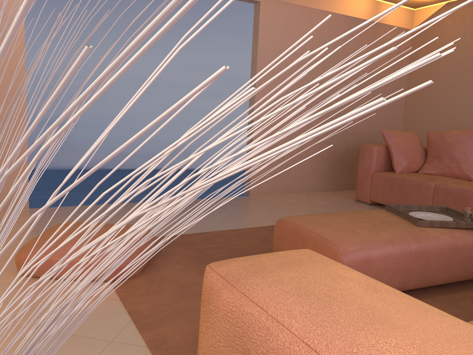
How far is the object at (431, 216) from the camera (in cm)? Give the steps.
Edge pixels: (409, 214), (452, 218)
Real size ~ 25.7 cm
Size in pixels = sqrt((452 - 409)**2 + (218 - 214)**2) = 43 px
Focal length ~ 410 px
Depth = focal length * real size / size in pixels = 410 * 25.7 / 43 = 245.0 cm
